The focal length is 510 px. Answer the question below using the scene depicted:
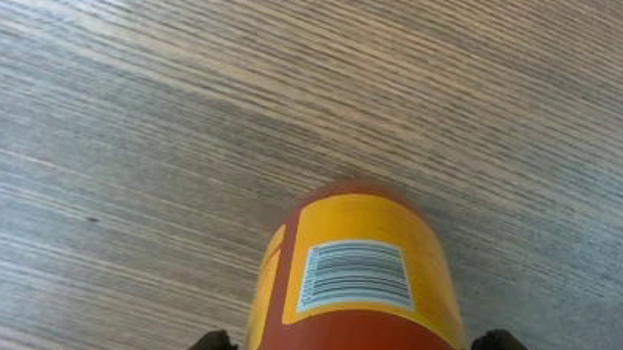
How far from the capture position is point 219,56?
0.204m

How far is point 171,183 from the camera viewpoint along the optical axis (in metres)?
0.214

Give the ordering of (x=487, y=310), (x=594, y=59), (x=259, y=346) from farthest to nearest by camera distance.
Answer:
(x=487, y=310), (x=594, y=59), (x=259, y=346)

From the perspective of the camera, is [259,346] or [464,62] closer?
[259,346]

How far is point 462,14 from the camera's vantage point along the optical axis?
0.658 ft

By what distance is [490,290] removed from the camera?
224mm

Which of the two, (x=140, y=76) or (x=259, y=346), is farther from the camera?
(x=140, y=76)

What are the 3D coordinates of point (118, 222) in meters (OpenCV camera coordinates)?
(-0.080, 0.020, 0.218)

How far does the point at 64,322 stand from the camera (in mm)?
227

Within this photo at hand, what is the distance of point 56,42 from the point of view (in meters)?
0.204

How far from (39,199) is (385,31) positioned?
15.7cm

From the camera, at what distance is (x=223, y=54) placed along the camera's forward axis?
0.670 ft

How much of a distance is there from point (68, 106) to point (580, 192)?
21.9 centimetres

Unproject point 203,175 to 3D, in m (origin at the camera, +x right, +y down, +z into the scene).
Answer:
(-0.044, 0.000, 0.214)

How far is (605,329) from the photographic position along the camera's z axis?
0.228m

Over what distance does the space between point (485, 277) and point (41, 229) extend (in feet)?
0.632

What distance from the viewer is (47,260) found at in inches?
8.71

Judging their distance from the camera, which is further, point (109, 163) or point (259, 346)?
point (109, 163)

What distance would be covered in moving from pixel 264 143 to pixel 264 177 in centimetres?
1.4

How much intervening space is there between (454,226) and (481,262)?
22 mm

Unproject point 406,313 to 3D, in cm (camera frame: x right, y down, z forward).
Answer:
(1.8, 2.7, 9.5)

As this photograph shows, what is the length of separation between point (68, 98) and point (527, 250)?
0.204 m

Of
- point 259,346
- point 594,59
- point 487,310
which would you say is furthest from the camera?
point 487,310
